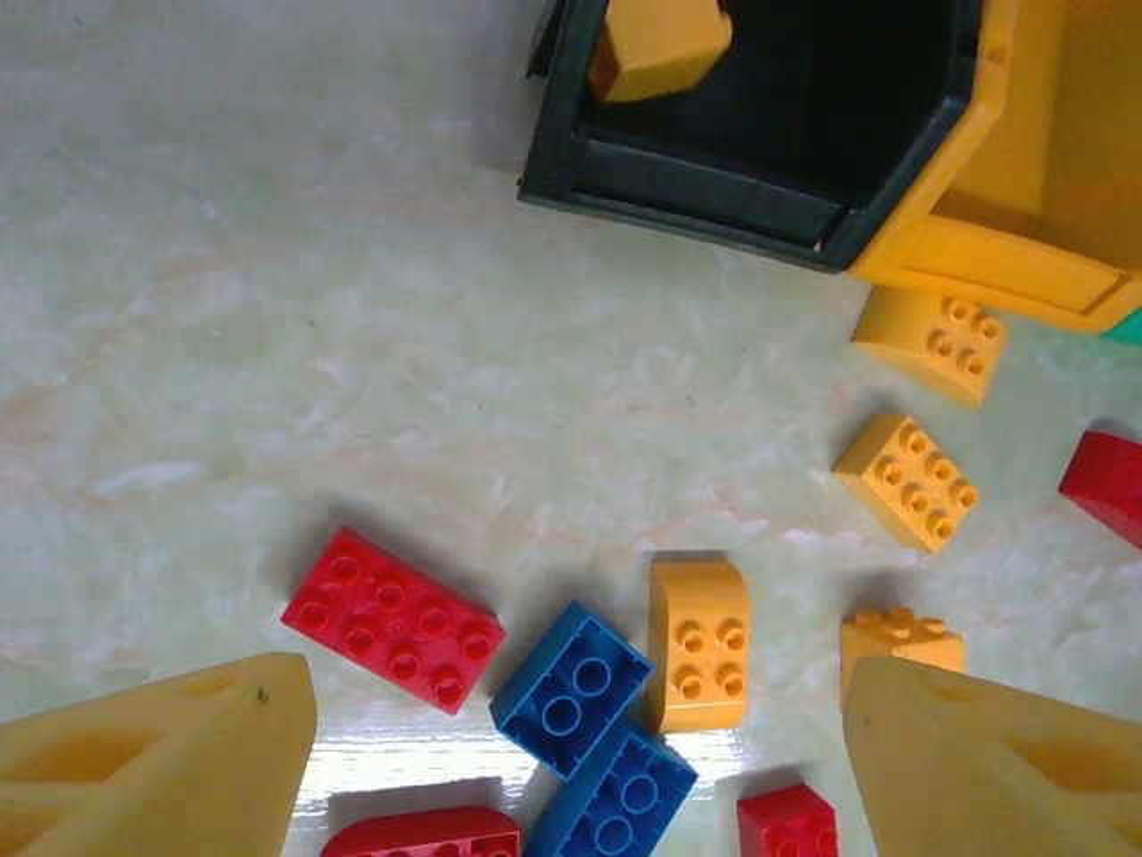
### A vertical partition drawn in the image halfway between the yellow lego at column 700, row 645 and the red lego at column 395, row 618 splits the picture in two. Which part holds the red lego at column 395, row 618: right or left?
left

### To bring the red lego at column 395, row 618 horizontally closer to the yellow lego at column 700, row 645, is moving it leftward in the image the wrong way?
yes

